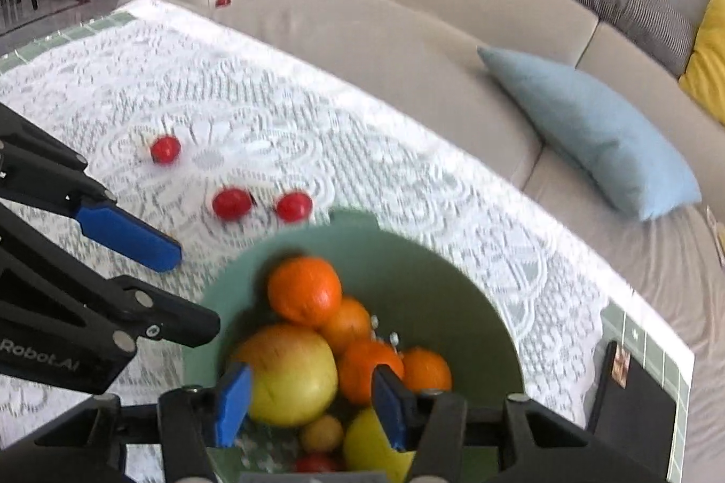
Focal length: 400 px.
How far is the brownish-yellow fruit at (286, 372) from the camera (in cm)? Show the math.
True size ≈ 6.3 cm
Endpoints: (272, 325), (303, 425)
Size in the image = √((303 − 272)² + (425 − 325)²) = 105 px
Distance = focal length × true size ÷ size in the image = 400 × 6.3 ÷ 105 = 24.0 cm
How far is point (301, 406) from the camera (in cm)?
22.0
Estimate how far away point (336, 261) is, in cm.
27.1
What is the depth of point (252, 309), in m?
0.261
